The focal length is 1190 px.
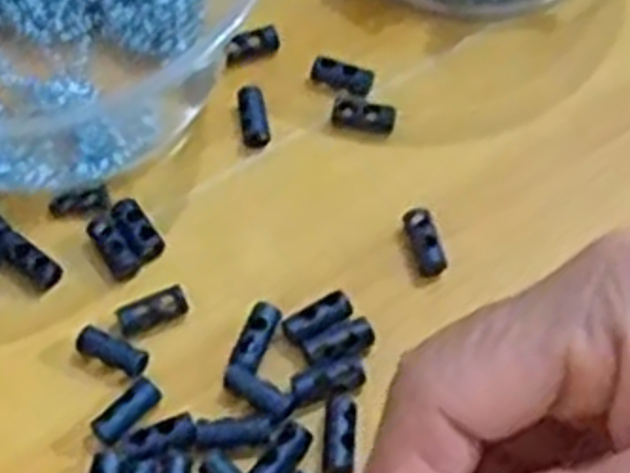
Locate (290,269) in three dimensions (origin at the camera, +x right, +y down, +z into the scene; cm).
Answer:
(-0.7, 0.9, 31.9)

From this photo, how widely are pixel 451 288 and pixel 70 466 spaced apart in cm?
10.8

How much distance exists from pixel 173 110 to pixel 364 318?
87 millimetres

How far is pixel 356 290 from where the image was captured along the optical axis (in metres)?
0.316

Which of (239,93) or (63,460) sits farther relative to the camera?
(239,93)

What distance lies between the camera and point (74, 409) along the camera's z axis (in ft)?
0.972

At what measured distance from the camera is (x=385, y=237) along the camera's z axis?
0.325m

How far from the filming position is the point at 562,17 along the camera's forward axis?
372mm

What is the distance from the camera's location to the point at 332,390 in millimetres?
295

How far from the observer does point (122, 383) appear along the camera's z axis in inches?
11.79

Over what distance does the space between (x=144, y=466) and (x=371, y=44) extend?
15.1 centimetres

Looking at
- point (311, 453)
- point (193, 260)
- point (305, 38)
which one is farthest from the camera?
point (305, 38)

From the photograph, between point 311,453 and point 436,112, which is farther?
point 436,112

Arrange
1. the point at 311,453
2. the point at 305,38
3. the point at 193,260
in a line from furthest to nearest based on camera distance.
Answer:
the point at 305,38 → the point at 193,260 → the point at 311,453

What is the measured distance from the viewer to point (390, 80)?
35.5 cm

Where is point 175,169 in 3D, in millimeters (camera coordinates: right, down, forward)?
(-40, -19, 337)

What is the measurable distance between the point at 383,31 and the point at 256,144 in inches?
2.28

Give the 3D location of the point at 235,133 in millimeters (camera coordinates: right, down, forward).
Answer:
(-23, -30, 344)

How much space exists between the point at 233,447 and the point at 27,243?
0.083 metres

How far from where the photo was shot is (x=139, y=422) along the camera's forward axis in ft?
0.959

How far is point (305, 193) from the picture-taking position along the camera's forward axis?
33.4cm

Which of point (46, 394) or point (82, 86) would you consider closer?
point (46, 394)

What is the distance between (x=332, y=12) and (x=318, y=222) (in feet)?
0.252
